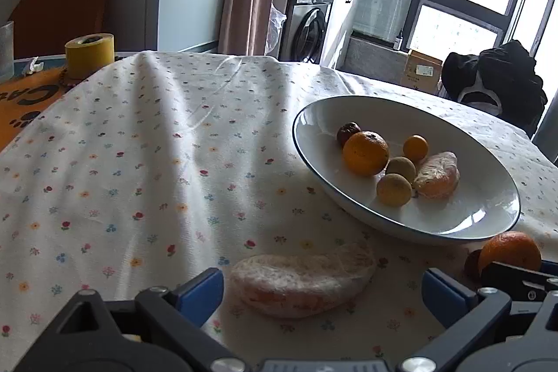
If a robot mixed up left and right and fetched what it thought was the left one of the yellow tape roll and the peeled segment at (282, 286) in this image, which would it bring, the yellow tape roll or the peeled segment? The peeled segment.
In which direction, rightward or leftward from the camera, would a sideways sweep of the peeled segment bring it into contact with the yellow tape roll? Leftward.
Scanning the photo from top to bottom, which of the peeled segment or the yellow tape roll would you reach last? The peeled segment.
Treating the image as a 2D array with row 0 at the bottom, is the peeled segment in a higher-numbered row than the yellow tape roll? No.
